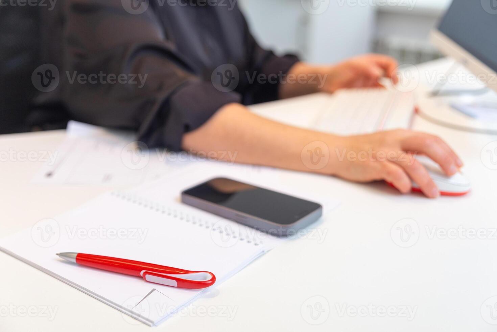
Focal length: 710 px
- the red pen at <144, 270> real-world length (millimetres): 139
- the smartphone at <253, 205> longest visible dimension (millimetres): 139
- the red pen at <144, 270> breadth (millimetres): 15
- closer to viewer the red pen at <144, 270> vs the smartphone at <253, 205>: red pen
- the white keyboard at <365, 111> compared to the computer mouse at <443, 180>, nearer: computer mouse
